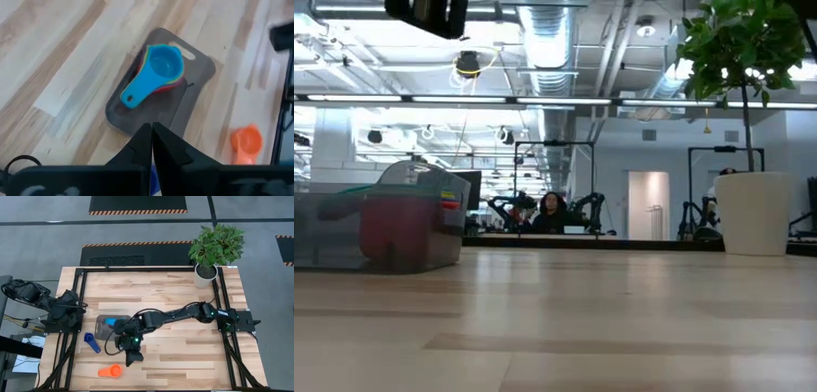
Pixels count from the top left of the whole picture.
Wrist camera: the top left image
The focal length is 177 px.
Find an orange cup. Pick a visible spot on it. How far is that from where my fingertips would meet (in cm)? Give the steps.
Where the fingertips would meet: pixel (151, 130), depth ≈ 11.0 cm
Orange cup: pixel (246, 142), depth ≈ 37.9 cm
Forward = object depth - fingertip depth = 37.9 - 11.0 = 26.9 cm
Right of the fingertips ≈ 23.2 cm
Down from the fingertips ≈ 7.4 cm
Distance = sqrt(forward^2 + right^2 + down^2) = sqrt(26.9^2 + 23.2^2 + 7.4^2) = 36.3 cm
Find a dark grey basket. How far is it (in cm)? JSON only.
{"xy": [198, 76], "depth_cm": 40.8}
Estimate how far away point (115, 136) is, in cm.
32.6
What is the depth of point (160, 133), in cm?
8.8
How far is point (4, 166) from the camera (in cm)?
26.9
